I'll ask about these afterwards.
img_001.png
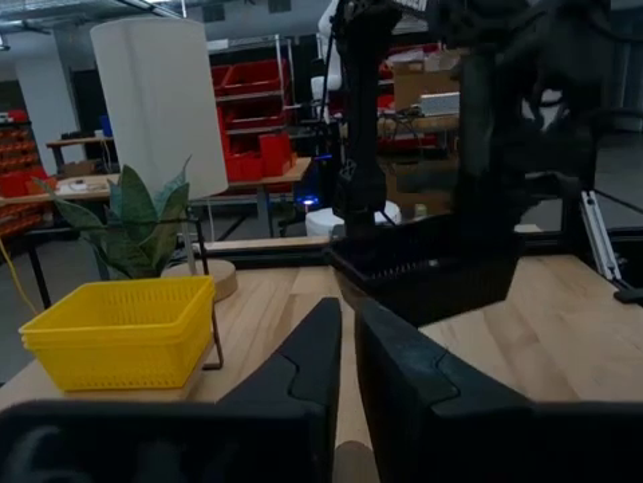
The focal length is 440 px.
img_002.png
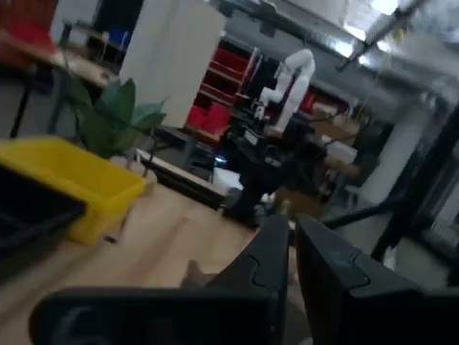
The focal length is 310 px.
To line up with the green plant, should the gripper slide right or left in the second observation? left
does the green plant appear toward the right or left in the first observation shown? left
